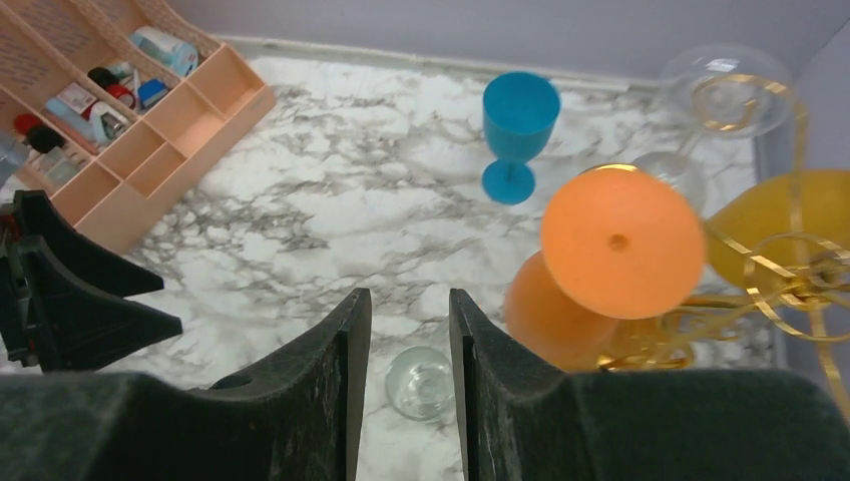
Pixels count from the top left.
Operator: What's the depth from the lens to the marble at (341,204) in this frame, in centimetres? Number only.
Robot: 61.8
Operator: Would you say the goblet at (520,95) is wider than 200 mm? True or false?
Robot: False
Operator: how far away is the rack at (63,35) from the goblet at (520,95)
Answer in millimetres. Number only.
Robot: 718
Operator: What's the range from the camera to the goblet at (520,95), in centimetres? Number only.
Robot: 48.6
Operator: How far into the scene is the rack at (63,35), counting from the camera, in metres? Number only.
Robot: 0.674
